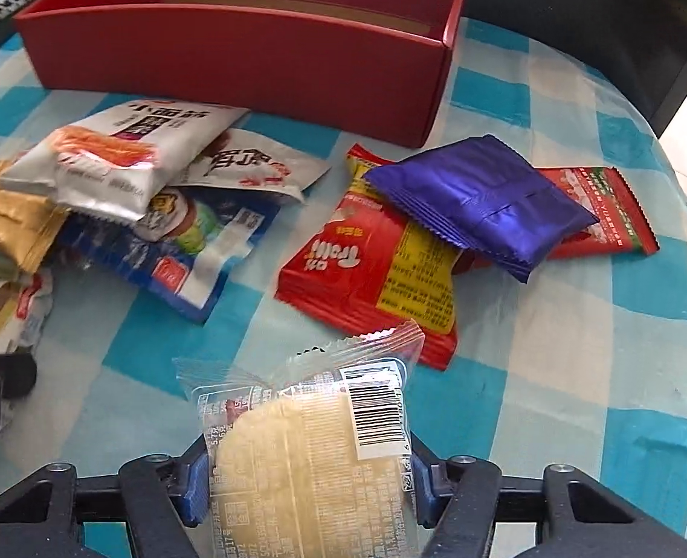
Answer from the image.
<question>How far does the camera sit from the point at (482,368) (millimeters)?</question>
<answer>I'd say 182mm.</answer>
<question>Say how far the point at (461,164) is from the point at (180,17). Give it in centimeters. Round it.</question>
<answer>Straight line: 16cm.</answer>
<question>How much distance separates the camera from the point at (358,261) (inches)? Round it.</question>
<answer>Close to 7in.</answer>
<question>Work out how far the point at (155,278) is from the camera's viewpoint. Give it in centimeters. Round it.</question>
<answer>Roughly 18cm.</answer>
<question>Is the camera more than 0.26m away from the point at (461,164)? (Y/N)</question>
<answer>N</answer>
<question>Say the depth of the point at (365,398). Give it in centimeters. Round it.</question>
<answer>Depth: 11cm.</answer>
